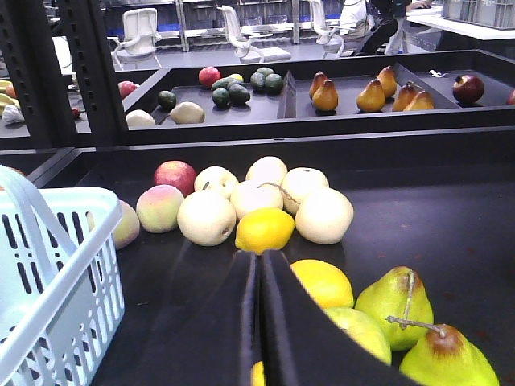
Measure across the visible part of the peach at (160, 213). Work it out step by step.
Actual span ~ 7.7 cm
Edges: (160, 185), (160, 232)
Apparent span = 232 - 185 = 47 px
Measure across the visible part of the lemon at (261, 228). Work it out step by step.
Actual span ~ 7.5 cm
Edges: (239, 222), (290, 237)
Apparent span = sqrt((290 - 239)**2 + (237 - 222)**2) = 53 px
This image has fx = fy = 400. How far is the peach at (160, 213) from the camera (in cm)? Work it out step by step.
Depth = focal length * actual span / apparent span = 400 * 7.7 / 47 = 65.5 cm
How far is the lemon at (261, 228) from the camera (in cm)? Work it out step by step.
Depth = focal length * actual span / apparent span = 400 * 7.5 / 53 = 56.6 cm
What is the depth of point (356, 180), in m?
0.77
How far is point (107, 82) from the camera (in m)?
0.81
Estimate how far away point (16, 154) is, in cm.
82.8
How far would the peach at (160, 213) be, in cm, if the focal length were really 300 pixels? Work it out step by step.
Depth = focal length * actual span / apparent span = 300 * 7.7 / 47 = 49.1 cm
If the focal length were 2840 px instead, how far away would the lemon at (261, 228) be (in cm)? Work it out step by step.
Depth = focal length * actual span / apparent span = 2840 * 7.5 / 53 = 401.9 cm
